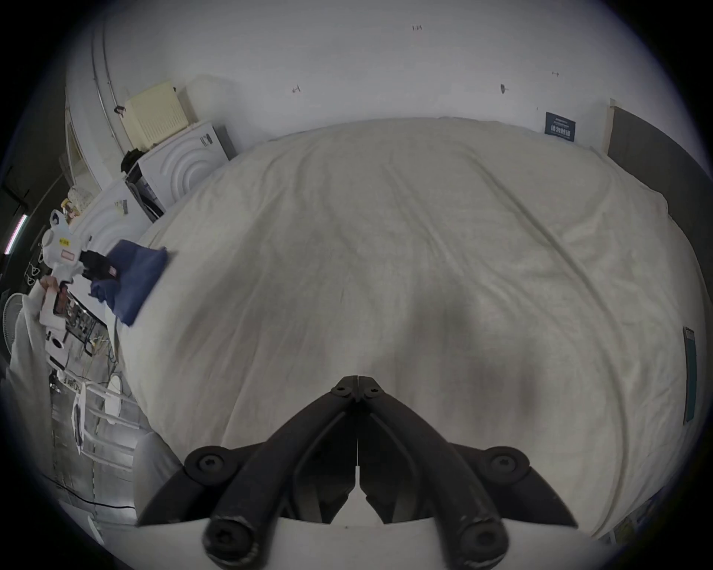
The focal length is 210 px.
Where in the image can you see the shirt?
(135, 277)

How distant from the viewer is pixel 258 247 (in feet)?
0.881

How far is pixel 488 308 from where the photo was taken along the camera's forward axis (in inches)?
6.12

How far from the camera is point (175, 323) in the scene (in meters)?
0.224

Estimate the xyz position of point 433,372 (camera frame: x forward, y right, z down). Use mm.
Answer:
(137, 56, 63)

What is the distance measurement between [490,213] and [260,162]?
700 mm

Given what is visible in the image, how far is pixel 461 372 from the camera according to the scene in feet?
0.432

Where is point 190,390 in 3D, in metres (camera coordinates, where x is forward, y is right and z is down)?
(0.160, -0.176, 0.112)

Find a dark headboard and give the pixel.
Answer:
[655, 161]

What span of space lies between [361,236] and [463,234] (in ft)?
0.379

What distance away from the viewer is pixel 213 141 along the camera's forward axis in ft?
3.013

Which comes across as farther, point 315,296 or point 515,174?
point 515,174

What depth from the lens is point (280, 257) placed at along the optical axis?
245 millimetres

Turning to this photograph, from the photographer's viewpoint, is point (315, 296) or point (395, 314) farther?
point (315, 296)

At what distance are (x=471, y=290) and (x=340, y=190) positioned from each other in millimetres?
248

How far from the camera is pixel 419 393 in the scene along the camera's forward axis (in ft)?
0.426

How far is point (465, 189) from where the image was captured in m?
0.259

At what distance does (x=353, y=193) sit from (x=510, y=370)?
29.4cm

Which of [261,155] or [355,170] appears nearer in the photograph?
[355,170]
